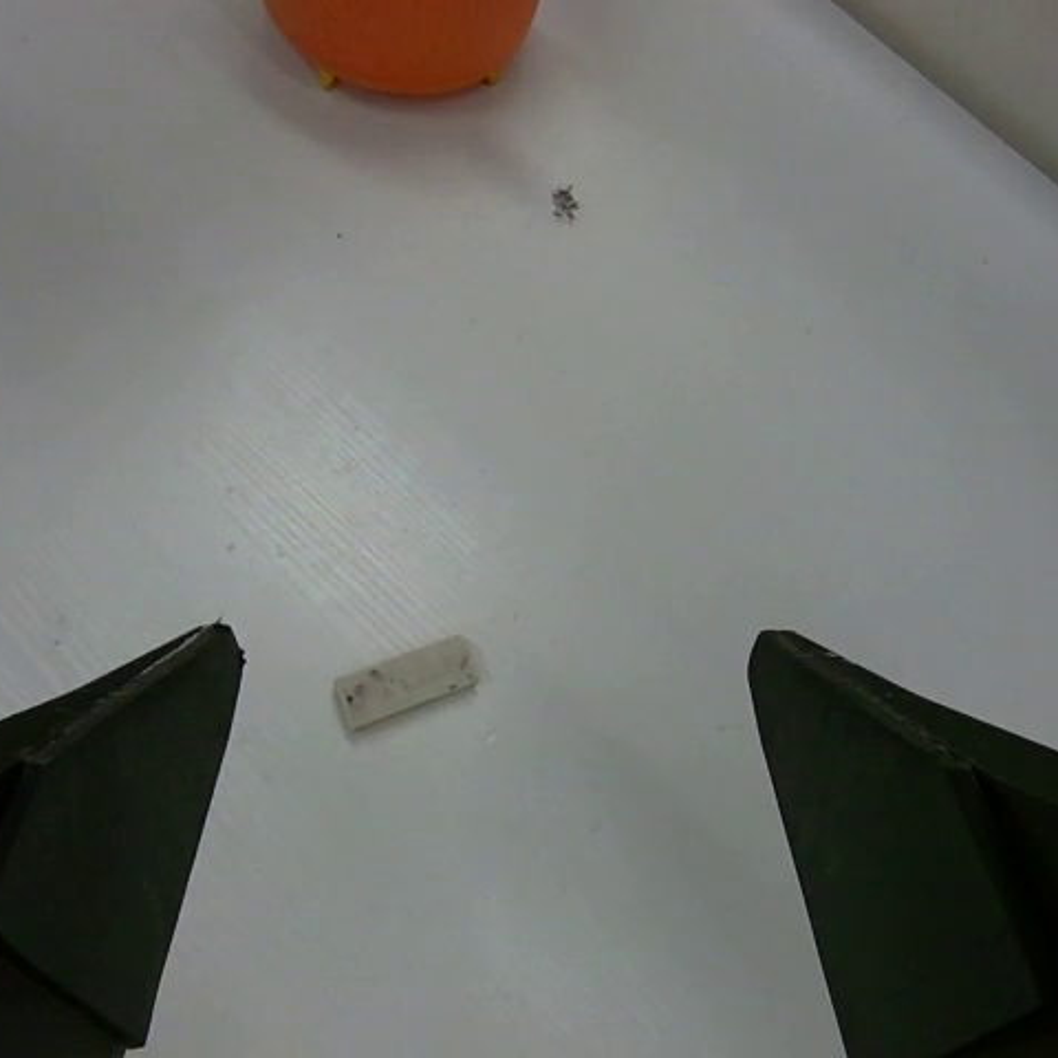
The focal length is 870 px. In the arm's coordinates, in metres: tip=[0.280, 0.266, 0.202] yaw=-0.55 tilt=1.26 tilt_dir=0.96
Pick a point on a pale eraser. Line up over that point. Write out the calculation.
Pale eraser: pixel (439, 671)
Where the gripper would land: (402, 778)
Offset right in the image ≈ 0.012 m
Offset up in the image ≈ 0.039 m
Image right, in the arm's axes = (cos(yaw), sin(yaw)) = (cos(-0.55), sin(-0.55)) = (0.853, -0.523)
Image up, in the arm's axes = (-sin(yaw), cos(yaw)) = (0.523, 0.853)
Move = offset right × image right + offset up × image up = 0.012 × (0.853, -0.523) + 0.039 × (0.523, 0.853) = (0.031, 0.027) m
Target = tip + move = (0.280, 0.266) + (0.031, 0.027) = (0.311, 0.293) m
Distance to move = √(0.031² + 0.027²) = 0.041 m
Lined up before the move (within 0.02 m)? 0.041 ≥ 0.02, so no
